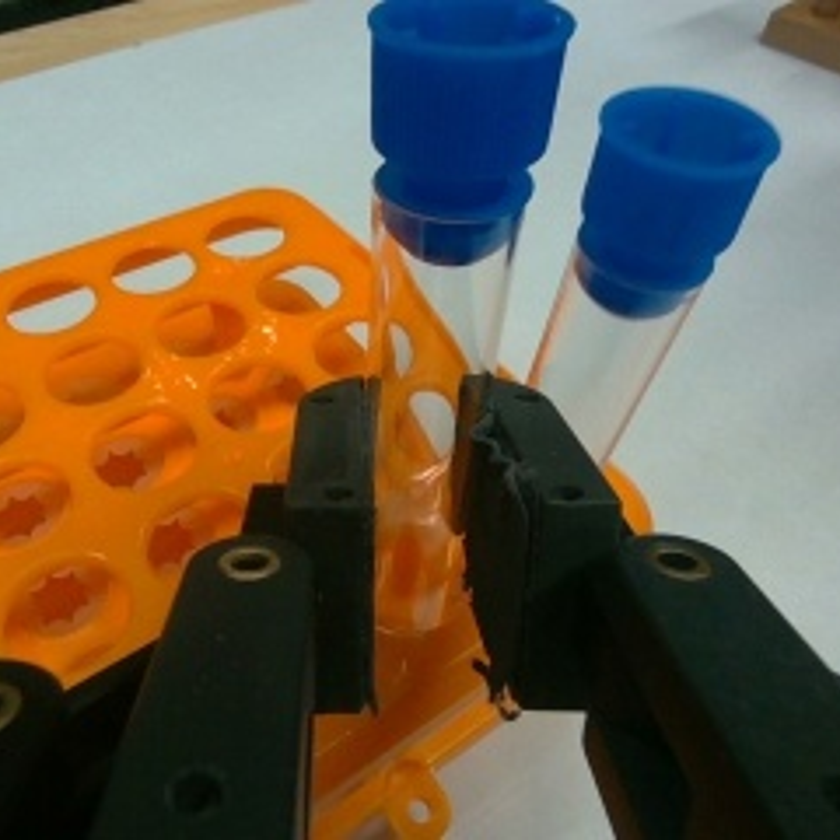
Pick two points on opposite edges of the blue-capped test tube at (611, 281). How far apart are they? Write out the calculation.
Real size ≈ 3.4 cm
Opposite edges: (551, 397), (708, 96)
Size in pixels = √((708 - 551)² + (397 - 96)²) = 339 px
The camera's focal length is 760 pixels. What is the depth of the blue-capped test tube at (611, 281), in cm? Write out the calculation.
Distance from the camera = focal length × real size / size in pixels = 760 × 3.4 / 339 = 7.6 cm
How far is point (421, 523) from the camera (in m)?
0.087
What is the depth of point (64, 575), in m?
0.115
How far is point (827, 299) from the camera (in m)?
0.238
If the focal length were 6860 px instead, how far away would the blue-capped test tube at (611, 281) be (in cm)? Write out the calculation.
Distance from the camera = focal length × real size / size in pixels = 6860 × 3.4 / 339 = 68.8 cm
